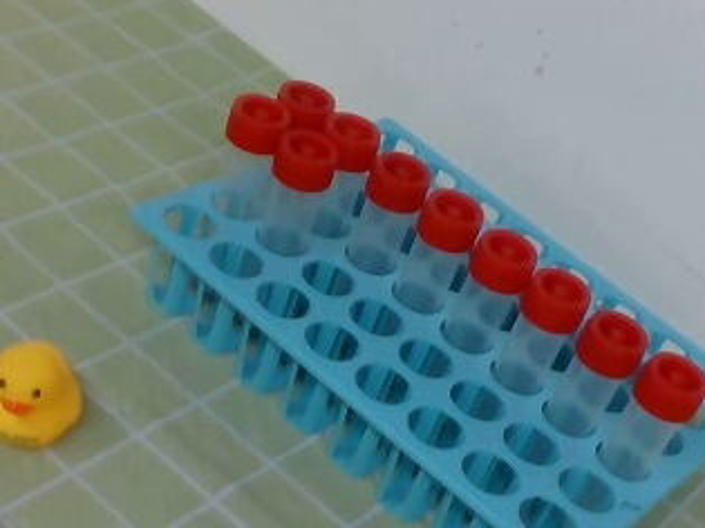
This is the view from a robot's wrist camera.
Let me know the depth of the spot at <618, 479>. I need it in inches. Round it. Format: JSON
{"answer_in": 24}
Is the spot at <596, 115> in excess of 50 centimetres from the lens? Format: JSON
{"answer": true}
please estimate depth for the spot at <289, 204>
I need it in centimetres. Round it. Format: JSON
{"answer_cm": 68}
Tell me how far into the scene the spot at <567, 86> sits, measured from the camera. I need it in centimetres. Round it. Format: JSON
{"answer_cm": 78}
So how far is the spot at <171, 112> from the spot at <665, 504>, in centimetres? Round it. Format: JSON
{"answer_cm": 38}
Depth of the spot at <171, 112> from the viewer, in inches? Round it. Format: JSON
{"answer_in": 33}
